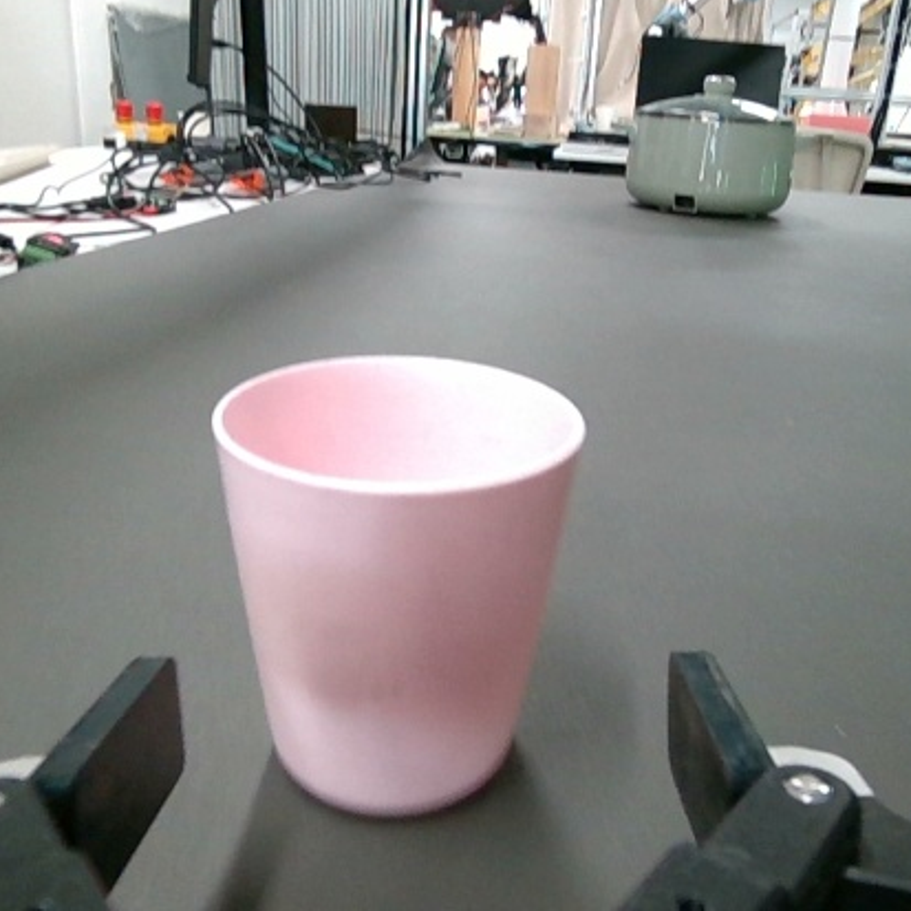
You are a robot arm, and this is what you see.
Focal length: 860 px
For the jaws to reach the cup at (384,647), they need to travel 0.008 metres to the left, 0.015 metres up and 0.005 metres back.
